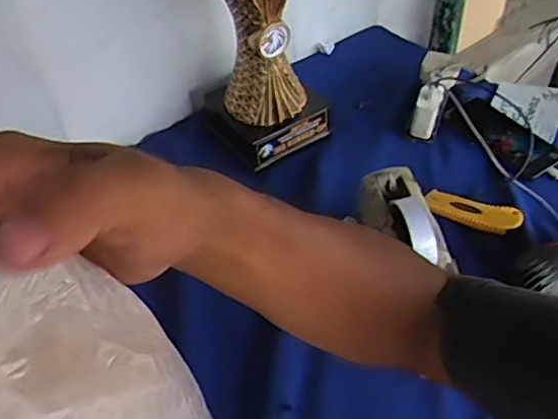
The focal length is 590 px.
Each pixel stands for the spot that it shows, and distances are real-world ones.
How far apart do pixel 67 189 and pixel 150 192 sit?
0.100 feet

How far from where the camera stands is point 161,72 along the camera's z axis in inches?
33.05

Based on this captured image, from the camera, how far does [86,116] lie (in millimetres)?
795

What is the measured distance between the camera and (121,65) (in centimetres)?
79.7

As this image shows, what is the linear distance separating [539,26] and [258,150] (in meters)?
1.101

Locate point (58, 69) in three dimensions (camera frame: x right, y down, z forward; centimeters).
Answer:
(-27.9, -17.7, 73.5)

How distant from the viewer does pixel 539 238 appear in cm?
69.3

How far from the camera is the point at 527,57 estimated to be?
1.734 m

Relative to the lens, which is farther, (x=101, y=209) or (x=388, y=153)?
(x=388, y=153)

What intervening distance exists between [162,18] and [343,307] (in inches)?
22.36

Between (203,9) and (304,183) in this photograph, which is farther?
(304,183)

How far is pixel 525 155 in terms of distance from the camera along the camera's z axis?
2.624 feet

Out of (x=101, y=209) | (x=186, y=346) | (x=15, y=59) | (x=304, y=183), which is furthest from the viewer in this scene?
(x=304, y=183)

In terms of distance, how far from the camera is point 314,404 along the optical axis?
0.603 m

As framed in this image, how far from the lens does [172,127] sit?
35.52 inches

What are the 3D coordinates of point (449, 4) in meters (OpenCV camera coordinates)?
(0.264, -0.317, 0.915)

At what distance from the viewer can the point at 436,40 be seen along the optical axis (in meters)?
0.984

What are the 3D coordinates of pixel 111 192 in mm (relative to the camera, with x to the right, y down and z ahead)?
(-53, -5, 185)

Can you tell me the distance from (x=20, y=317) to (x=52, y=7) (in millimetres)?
611

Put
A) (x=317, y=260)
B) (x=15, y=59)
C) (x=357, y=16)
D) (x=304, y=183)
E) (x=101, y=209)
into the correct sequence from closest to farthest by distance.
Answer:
(x=101, y=209), (x=317, y=260), (x=15, y=59), (x=304, y=183), (x=357, y=16)

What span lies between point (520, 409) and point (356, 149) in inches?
20.68

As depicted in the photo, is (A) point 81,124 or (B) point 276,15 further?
(A) point 81,124

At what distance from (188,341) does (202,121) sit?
15.84 inches
